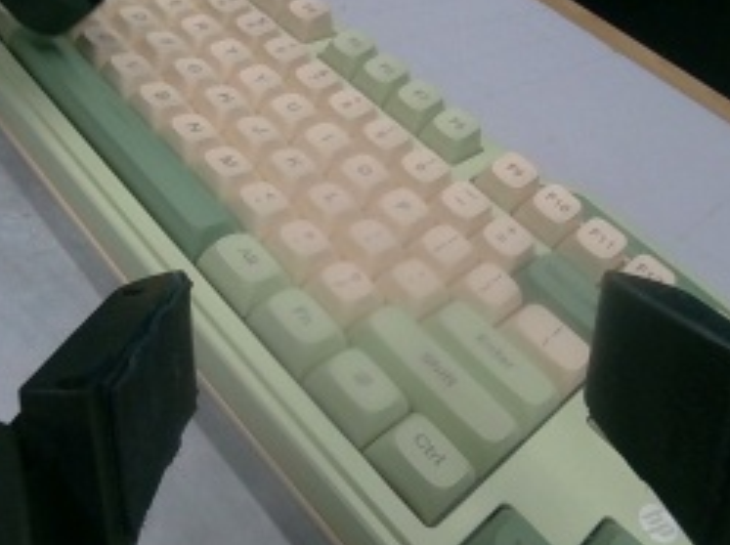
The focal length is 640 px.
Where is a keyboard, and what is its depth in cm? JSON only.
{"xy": [259, 159], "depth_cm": 20.9}
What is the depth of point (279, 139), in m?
0.214
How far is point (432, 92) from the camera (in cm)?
24.2
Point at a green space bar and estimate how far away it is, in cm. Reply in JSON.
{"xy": [180, 203], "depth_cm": 18.3}
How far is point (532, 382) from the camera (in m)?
0.170
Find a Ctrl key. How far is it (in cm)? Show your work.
Position in the image: (417, 461)
Edges: (386, 430), (455, 499)
Apparent size = sqrt((455 - 386)^2 + (499 - 430)^2) = 98 px
Real size: about 2.2 cm
Distance = focal length * real size / apparent size = 640 * 2.2 / 98 = 14.4 cm
